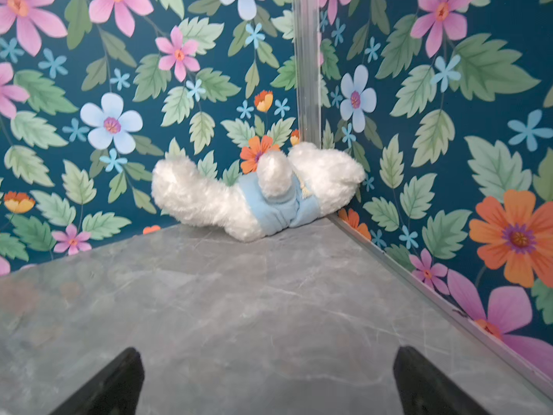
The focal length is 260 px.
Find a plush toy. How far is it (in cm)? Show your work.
Location: (300, 186)
Edges: (157, 204), (360, 183)
Apparent span = √((360 - 157)² + (204 - 183)²) = 204 px
Actual span ≈ 27.6 cm
Distance from the camera = focal length · actual span / apparent span = 260 · 27.6 / 204 = 35.2 cm
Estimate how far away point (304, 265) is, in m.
0.349
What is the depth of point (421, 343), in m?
0.239
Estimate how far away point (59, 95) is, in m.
0.381
